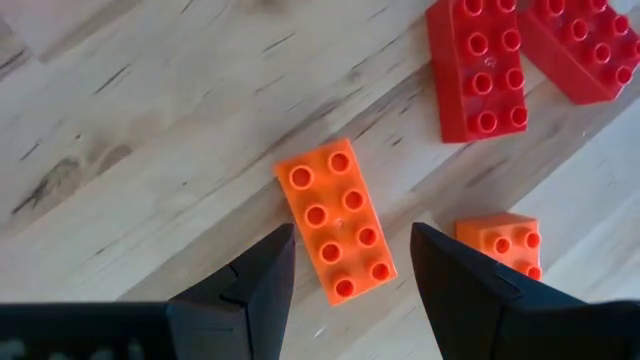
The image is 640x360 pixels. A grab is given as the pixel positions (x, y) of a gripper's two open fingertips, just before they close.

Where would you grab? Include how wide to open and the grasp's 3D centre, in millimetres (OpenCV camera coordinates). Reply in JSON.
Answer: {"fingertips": [[274, 242], [385, 195]], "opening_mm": 54, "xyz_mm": [3, 16, 144]}

